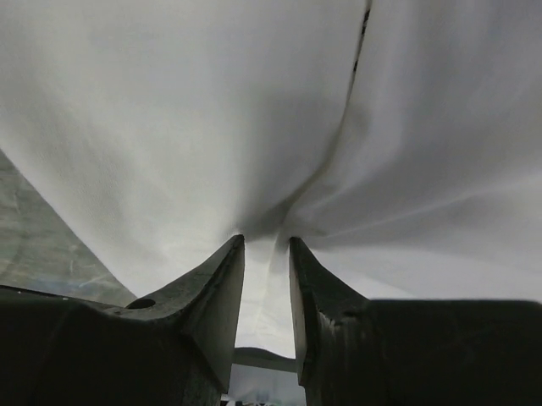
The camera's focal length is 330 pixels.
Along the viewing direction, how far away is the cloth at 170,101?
10.3 cm

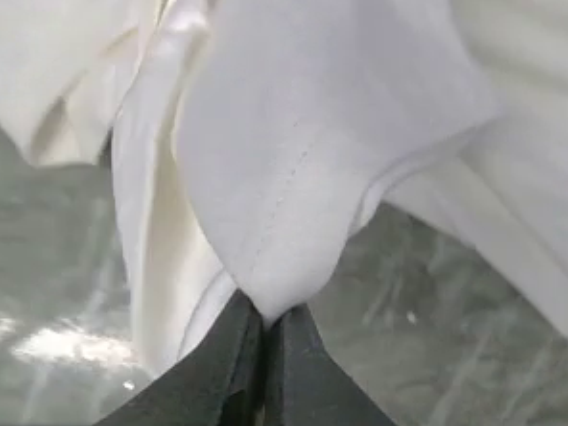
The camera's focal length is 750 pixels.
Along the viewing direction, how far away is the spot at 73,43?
35.6 cm

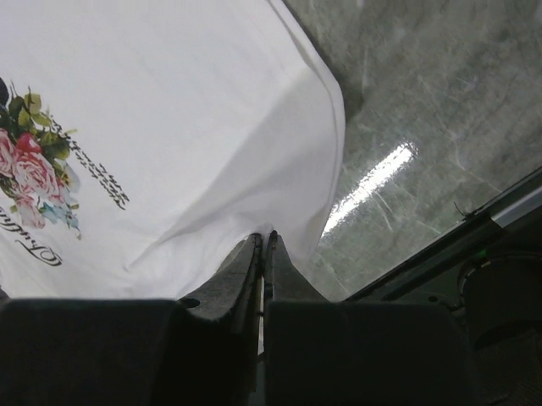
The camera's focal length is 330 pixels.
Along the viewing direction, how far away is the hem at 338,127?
22.3 cm

